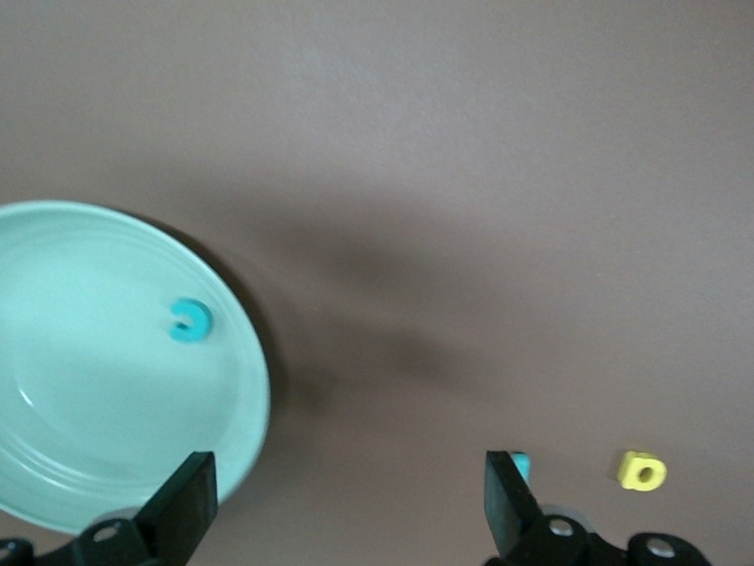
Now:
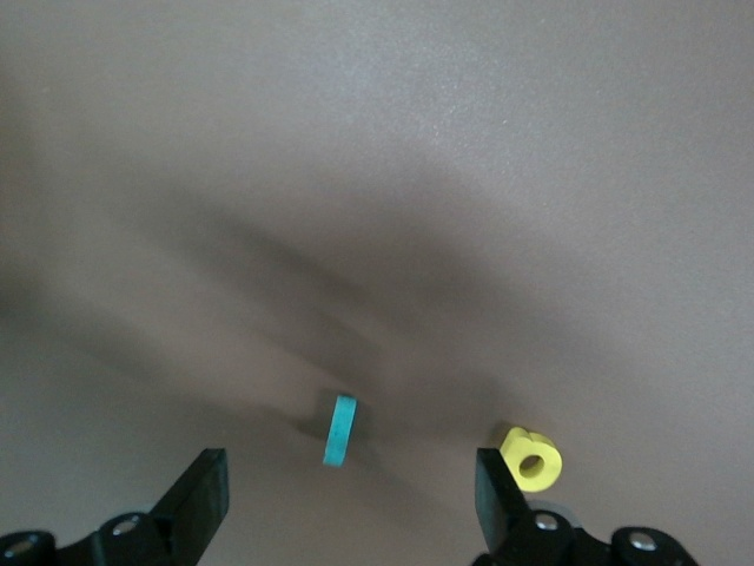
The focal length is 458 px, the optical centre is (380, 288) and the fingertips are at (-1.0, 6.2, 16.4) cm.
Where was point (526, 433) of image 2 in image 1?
[637, 453]
